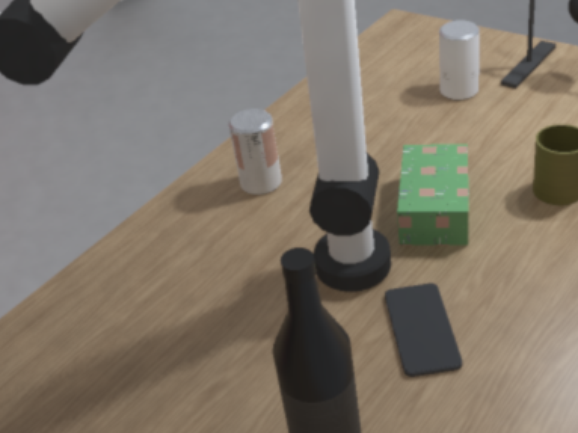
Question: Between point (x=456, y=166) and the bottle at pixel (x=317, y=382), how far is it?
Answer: about 0.526 meters

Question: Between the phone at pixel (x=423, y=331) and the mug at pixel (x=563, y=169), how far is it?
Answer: about 0.322 meters

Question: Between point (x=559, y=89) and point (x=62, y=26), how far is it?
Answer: about 0.900 meters

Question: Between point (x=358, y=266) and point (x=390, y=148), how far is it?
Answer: about 0.321 meters

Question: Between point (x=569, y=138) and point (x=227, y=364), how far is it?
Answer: about 0.587 meters

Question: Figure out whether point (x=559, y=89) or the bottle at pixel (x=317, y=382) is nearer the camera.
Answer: the bottle at pixel (x=317, y=382)

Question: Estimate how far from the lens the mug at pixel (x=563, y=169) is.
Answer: about 1.185 meters

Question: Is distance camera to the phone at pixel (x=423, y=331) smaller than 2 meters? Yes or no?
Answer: yes

